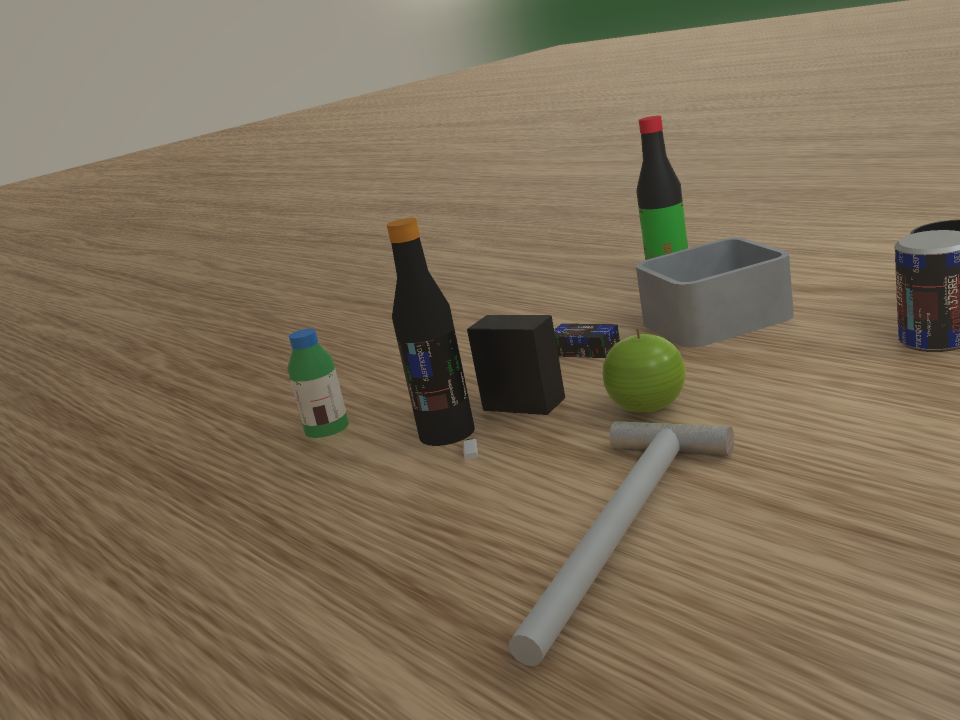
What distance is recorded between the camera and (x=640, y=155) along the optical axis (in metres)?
2.354

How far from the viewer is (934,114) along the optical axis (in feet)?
7.088

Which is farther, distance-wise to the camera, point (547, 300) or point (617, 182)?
point (617, 182)

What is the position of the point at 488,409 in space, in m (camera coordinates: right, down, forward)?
(0.009, 0.054, 1.078)

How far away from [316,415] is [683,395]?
39.8 cm

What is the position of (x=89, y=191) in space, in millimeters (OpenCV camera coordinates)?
(-1510, -652, 3807)

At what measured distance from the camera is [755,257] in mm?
1219

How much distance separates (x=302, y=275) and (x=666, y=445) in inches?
43.80

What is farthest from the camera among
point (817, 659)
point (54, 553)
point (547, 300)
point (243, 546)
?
point (547, 300)

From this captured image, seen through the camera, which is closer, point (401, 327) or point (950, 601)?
point (950, 601)

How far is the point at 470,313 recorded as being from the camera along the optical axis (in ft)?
4.679

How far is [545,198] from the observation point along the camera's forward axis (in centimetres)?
208.9

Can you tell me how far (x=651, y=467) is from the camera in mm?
842

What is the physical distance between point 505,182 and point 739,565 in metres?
1.729

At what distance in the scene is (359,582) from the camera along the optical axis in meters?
0.800

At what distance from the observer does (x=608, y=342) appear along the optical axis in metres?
1.168

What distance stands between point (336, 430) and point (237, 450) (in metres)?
0.115
